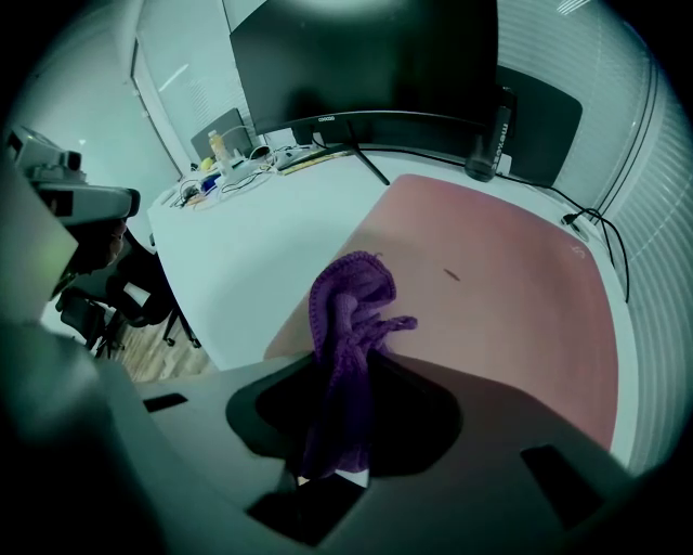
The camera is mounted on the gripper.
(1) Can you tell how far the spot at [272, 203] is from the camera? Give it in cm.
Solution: 30 centimetres
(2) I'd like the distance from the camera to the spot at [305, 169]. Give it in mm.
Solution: 379 millimetres
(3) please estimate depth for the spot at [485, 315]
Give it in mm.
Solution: 126 millimetres
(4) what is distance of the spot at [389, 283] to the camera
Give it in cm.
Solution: 10 centimetres
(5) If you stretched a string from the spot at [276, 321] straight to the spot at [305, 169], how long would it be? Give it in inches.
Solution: 15 inches
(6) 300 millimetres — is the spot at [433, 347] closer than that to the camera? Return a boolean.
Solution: True
